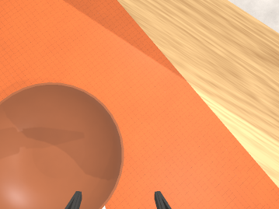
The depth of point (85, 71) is 31.9 cm.
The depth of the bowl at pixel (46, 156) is 28.1 cm.
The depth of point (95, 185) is 27.2 cm.
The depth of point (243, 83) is 36.5 cm.
